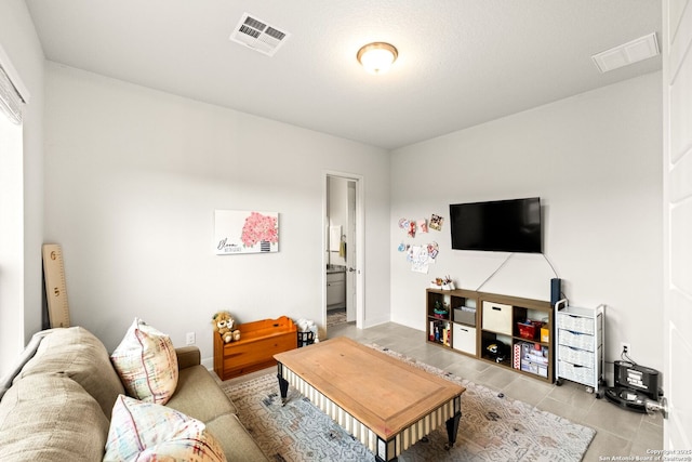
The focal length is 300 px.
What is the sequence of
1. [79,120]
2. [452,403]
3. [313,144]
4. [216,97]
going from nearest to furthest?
[452,403] < [79,120] < [216,97] < [313,144]

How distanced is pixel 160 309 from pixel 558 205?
4.10 metres

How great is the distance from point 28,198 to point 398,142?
399cm

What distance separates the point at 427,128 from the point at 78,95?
11.7 feet

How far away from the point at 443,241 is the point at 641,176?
2.03 metres

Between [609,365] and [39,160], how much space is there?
5.01 metres

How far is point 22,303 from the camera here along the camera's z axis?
178cm

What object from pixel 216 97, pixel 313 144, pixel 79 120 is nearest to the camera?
pixel 79 120

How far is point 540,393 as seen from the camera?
8.84 ft

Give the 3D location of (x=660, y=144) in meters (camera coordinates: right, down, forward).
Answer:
(2.63, -0.73, 2.54)

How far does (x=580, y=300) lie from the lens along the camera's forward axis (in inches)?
117

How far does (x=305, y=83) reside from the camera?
2.76 meters

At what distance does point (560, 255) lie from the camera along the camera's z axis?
309 centimetres

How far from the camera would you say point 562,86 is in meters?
2.79

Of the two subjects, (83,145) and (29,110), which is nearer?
(29,110)

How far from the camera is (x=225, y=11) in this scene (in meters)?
1.87

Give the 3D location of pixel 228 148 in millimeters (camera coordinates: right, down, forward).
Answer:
(-1278, -895, 3297)

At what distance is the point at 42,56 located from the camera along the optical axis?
229cm

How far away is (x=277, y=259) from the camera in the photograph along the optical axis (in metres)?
3.66

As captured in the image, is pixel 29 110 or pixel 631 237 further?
pixel 631 237

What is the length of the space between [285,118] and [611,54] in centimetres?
301

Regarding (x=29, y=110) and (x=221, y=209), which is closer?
(x=29, y=110)

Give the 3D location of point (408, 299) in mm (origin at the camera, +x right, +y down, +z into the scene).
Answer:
(946, 1037, 4605)
